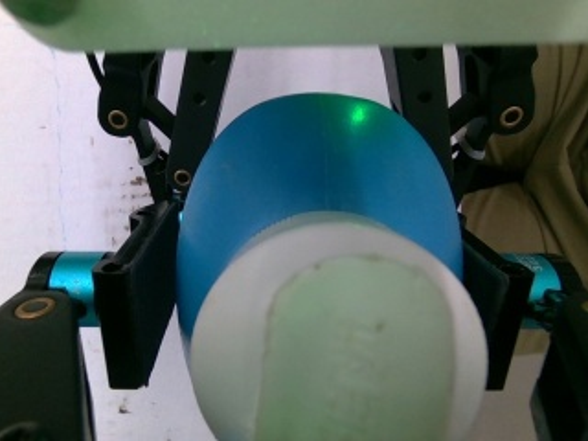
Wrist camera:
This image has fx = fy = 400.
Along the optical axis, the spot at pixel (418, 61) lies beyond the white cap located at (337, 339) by five centimetres.
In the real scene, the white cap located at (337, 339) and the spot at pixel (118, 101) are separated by eight centimetres, point to point.
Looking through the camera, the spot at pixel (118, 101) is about ten centimetres away.
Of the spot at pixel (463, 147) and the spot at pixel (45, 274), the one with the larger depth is the spot at pixel (463, 147).
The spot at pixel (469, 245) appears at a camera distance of nine centimetres.
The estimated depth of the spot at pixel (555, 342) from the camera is seven centimetres.
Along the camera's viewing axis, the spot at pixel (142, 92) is ten centimetres out.
